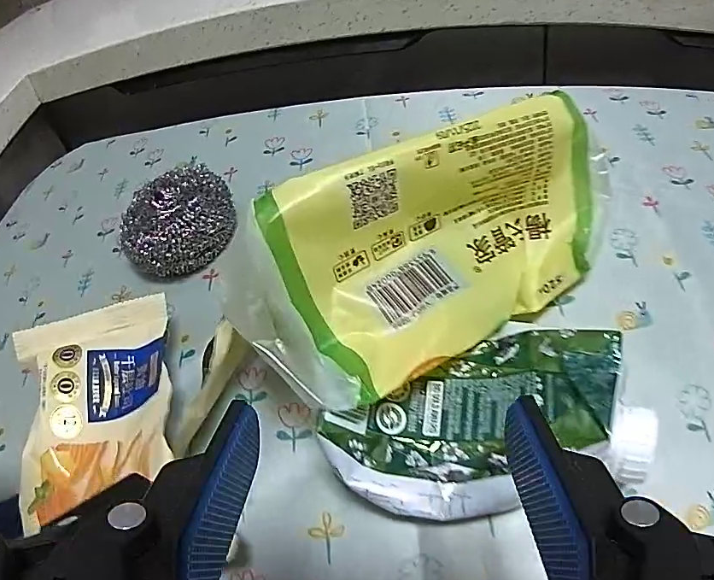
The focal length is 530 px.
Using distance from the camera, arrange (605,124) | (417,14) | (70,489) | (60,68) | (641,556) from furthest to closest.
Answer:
(60,68)
(417,14)
(605,124)
(70,489)
(641,556)

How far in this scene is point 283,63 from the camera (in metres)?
0.426

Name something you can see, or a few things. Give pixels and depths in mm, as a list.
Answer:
- green pouch (473, 424): 189 mm

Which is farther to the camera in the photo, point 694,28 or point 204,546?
point 694,28

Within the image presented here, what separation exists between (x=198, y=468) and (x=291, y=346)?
82 millimetres

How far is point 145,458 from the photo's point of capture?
0.192m

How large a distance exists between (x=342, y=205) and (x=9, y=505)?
0.762ft

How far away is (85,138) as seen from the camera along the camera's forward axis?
1.641 ft

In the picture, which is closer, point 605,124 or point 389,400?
point 389,400

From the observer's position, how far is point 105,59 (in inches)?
16.75

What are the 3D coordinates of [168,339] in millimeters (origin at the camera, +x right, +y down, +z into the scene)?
(-102, 27, 274)

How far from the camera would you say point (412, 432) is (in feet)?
0.631

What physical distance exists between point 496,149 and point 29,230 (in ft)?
1.244

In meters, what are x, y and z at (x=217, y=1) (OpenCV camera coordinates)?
(-0.131, -0.263, 0.423)

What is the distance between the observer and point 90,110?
47.4 cm

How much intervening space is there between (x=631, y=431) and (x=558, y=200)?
113 mm

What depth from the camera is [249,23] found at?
398mm

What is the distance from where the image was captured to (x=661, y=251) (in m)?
0.245
